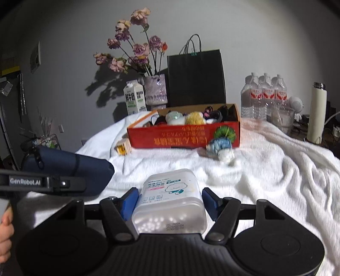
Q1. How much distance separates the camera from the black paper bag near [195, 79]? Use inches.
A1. about 24.5 in

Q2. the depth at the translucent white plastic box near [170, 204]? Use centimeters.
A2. about 10.1 cm

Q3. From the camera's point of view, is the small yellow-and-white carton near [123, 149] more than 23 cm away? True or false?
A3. true

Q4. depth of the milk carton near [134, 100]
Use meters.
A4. about 0.713 m

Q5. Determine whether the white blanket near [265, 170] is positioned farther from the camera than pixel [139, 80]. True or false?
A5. false

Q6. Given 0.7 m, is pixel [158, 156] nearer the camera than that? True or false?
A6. true

